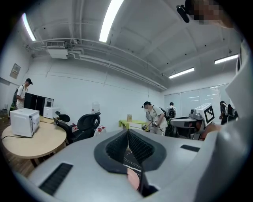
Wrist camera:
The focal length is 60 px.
Give the 3D distance separating the surface at <176, 94> and the surface at <92, 50>. [m] No need to be exact. Estimated: 4.8 m.
Give the 3D distance separating the surface at <109, 96> and the surface at <159, 96>. [m] No need to be exact. Estimated: 3.3 m.
Give the 3D distance separating the surface at <95, 61> and the surface at <146, 83>. [m] No need to be exact. Estimated: 2.8 m.
Compute the depth of the surface at <157, 83> in camera coordinates. [m] No need to be exact. 2.9 m, roughly.
Quick one: depth of the surface at <109, 96>, in m? No need to be exact. Roughly 2.3 m from the viewpoint.
